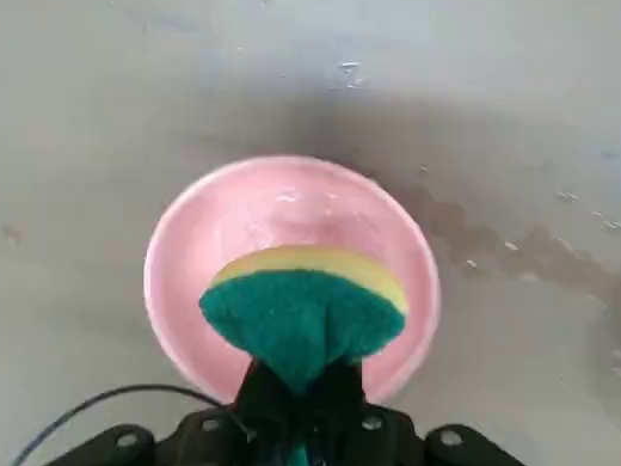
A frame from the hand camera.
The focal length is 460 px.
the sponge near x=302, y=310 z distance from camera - 0.134 m.
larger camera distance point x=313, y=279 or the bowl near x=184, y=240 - The bowl near x=184, y=240.
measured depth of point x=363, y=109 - 0.234 m.
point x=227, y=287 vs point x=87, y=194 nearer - Point x=227, y=287.
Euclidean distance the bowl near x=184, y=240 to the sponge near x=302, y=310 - 0.119 m.
